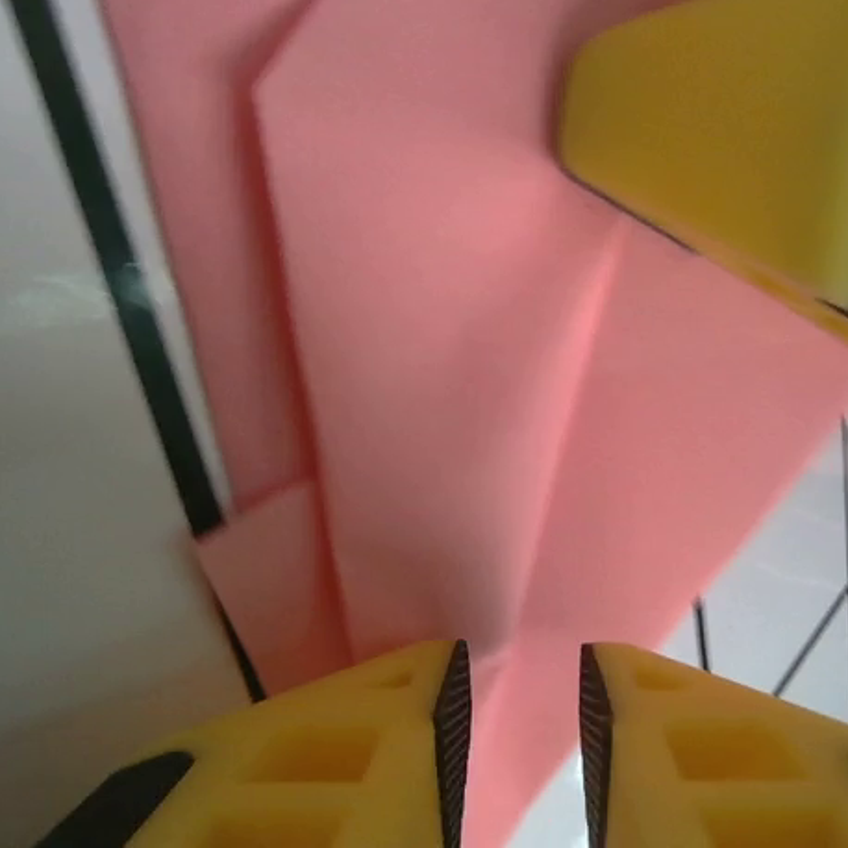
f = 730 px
whats the distance to the pink layers @ (463, 367) from the gripper fingers
(in inches) Return JSON.
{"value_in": 1.6}
